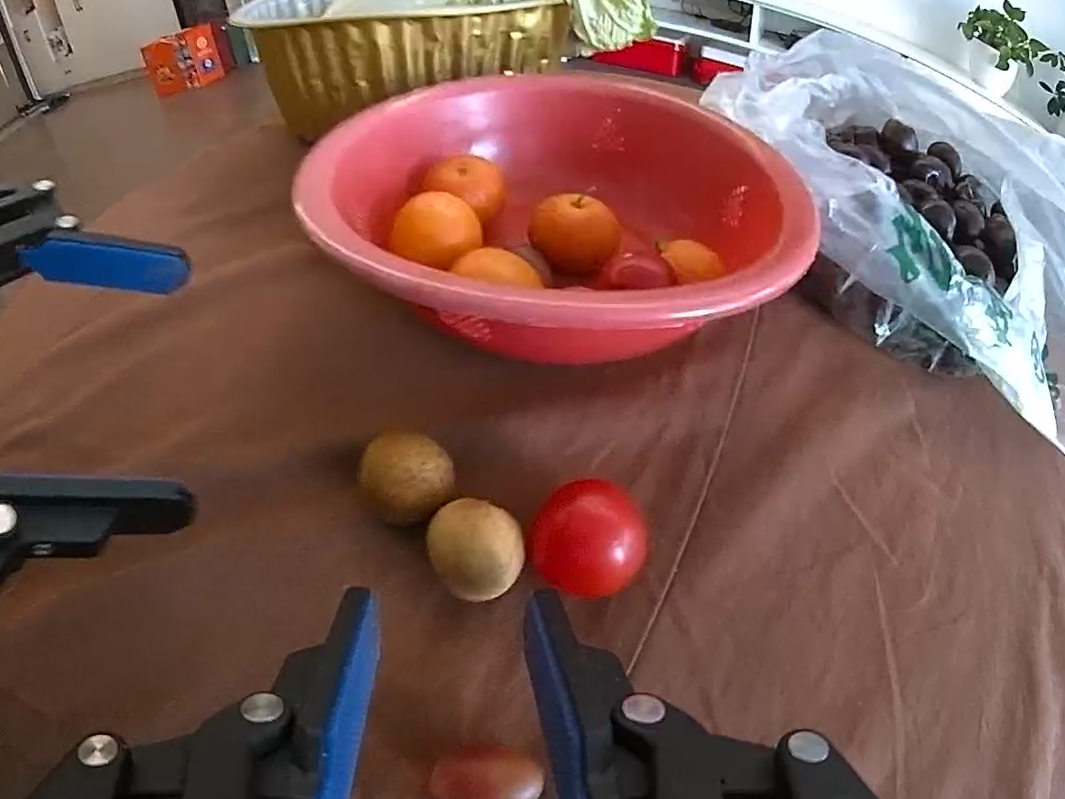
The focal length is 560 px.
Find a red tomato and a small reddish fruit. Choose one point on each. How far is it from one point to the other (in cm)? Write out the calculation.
Red tomato: at (587, 539), depth ≈ 13.1 cm
Small reddish fruit: at (485, 779), depth ≈ 11.1 cm
Gap across the image ≈ 5.8 cm
Depth gap = 13.1 − 11.1 = 2.0 cm
Total distance = √(gap across the image² + depth gap²) = √(5.8² + 2.0²) = 6.1 cm
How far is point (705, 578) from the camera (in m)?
0.145
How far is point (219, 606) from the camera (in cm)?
15.3
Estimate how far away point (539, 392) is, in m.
0.187
